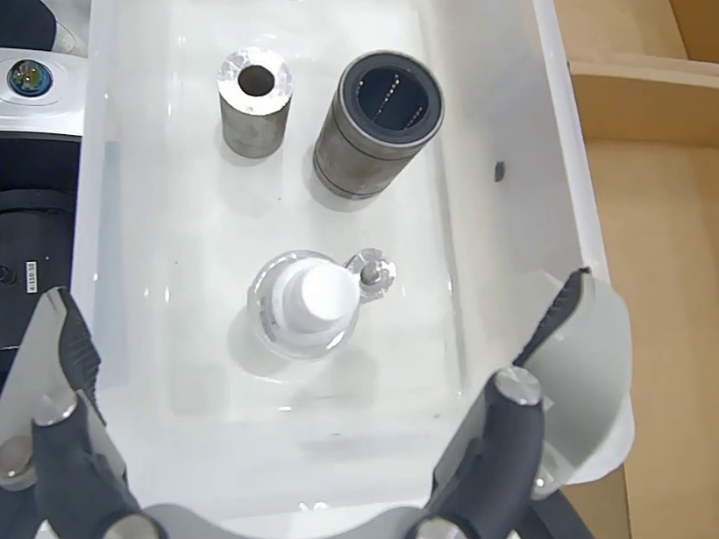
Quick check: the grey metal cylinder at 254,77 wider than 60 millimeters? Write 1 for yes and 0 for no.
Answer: 0
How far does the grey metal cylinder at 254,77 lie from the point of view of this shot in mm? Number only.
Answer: 214
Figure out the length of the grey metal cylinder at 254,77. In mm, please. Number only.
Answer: 59
